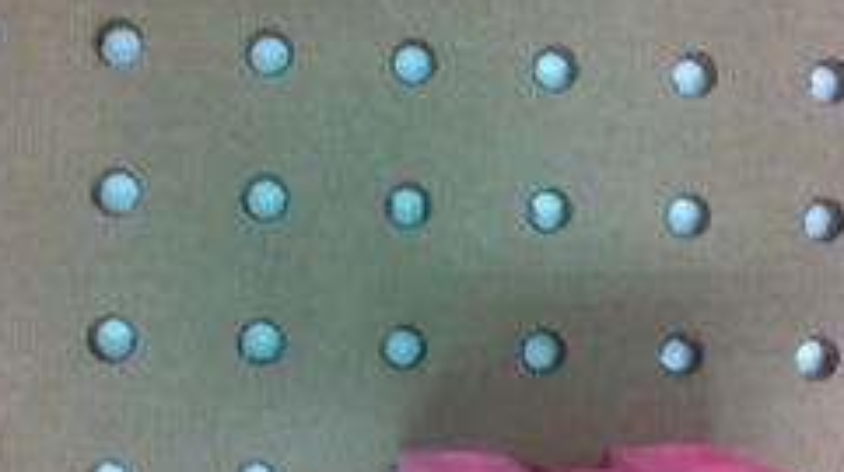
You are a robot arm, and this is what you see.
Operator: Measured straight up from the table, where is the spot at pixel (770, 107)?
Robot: It's 0 millimeters up.
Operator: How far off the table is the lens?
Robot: It's 188 millimeters up.
